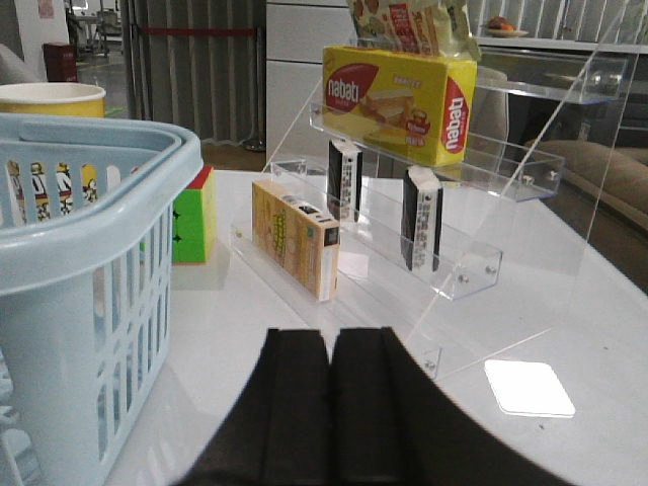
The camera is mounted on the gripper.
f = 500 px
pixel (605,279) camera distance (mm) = 590
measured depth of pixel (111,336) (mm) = 274
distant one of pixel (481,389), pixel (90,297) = pixel (481,389)
